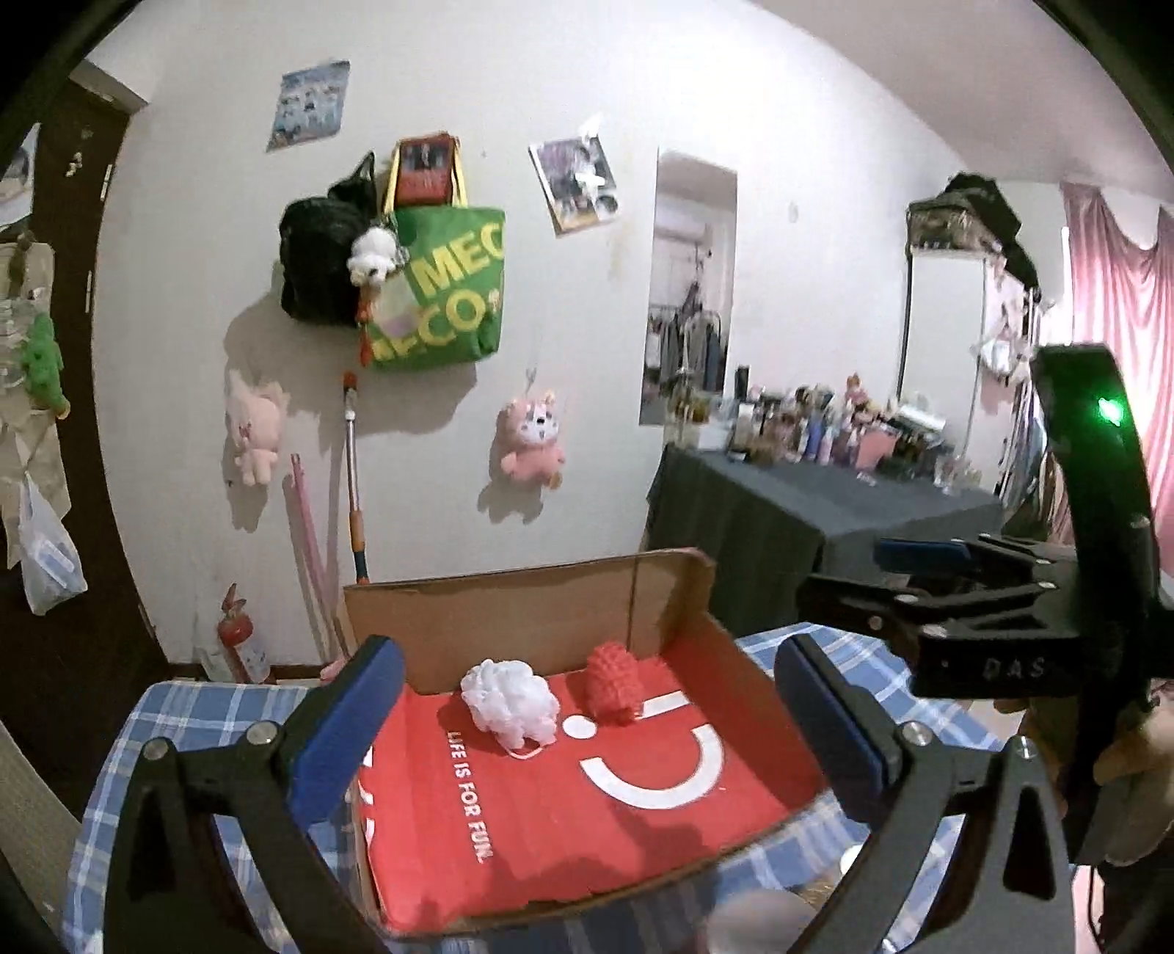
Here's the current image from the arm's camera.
Query: In this image, is the red knit ball at (613, 677) narrower than 0.087 metres?
Result: Yes
Query: Say the depth of the red knit ball at (613, 677). Use m. A rough figure will do.
Result: 0.41 metres
